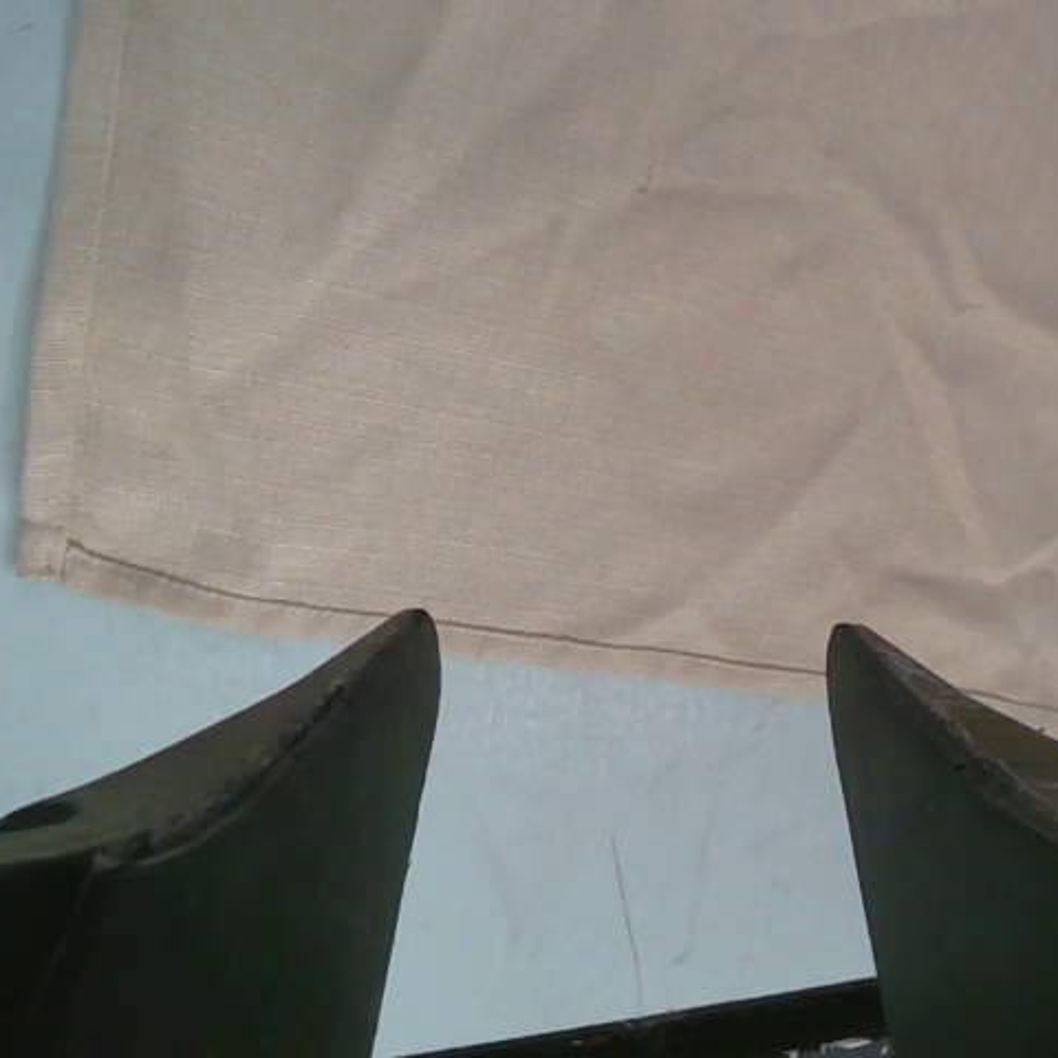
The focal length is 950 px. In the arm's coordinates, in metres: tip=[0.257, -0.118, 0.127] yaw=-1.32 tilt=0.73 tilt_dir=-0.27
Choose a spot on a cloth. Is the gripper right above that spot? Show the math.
Cloth: at (653, 331)
Going straight down, the gripper lands at: (449, 494)
Error right in the image ≈ 0.060 m
Error up in the image ≈ 0.041 m
Image right, in the arm's axes = (cos(yaw), sin(yaw)) = (cos(-1.32), sin(-1.32)) = (0.248, -0.969)
Image up, in the arm's axes = (-sin(yaw), cos(yaw)) = (0.969, 0.248)
Move = error right · image right + error up · image up = 0.060 · (0.248, -0.969) + 0.041 · (0.969, 0.248) = (0.055, -0.048) m
Goal = tip + move = (0.257, -0.118) + (0.055, -0.048) = (0.312, -0.166) m
Distance to move = √(0.055² + (-0.048)²) = 0.073 m
Lined up (within 0.02 m)? 0.073 ≥ 0.02, so no
